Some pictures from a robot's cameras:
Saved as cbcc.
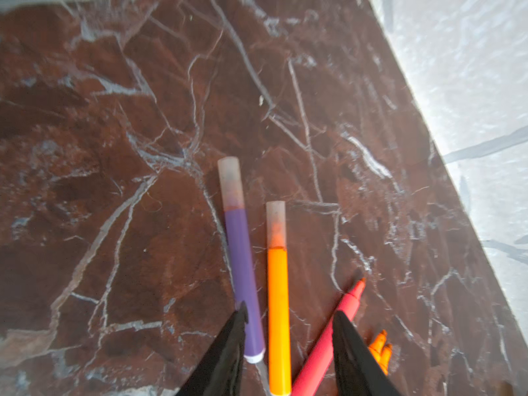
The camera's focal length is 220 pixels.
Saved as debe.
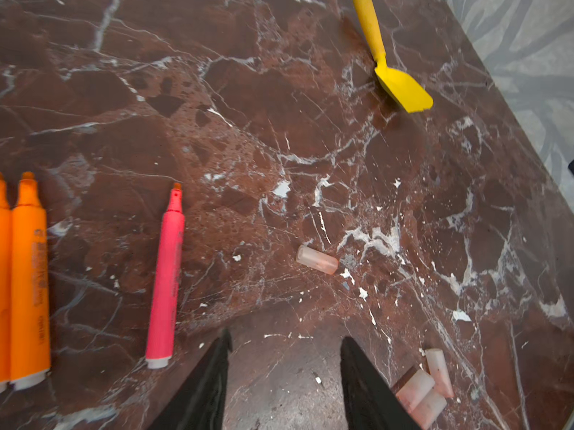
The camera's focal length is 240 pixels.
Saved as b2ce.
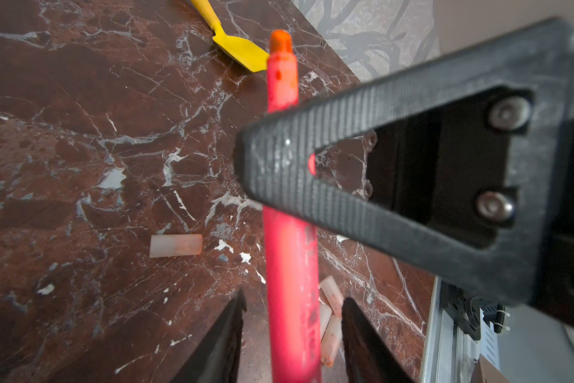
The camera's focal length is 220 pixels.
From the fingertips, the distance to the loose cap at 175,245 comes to 11.6cm.
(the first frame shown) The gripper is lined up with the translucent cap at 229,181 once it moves 4.1cm to the left and 2.4cm up.
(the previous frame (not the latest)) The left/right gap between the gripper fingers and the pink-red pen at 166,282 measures 8.1cm to the left.
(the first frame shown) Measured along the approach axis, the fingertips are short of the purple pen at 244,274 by 5.5cm.
